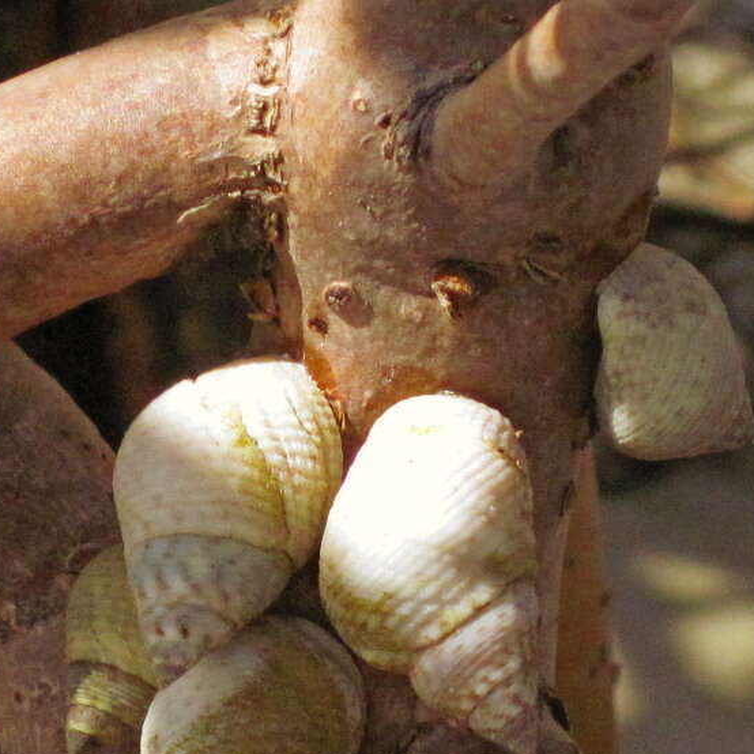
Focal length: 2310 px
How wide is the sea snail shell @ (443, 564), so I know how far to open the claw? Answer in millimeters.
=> approx. 14 millimeters
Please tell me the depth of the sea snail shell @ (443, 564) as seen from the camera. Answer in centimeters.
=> approx. 14.6 centimeters
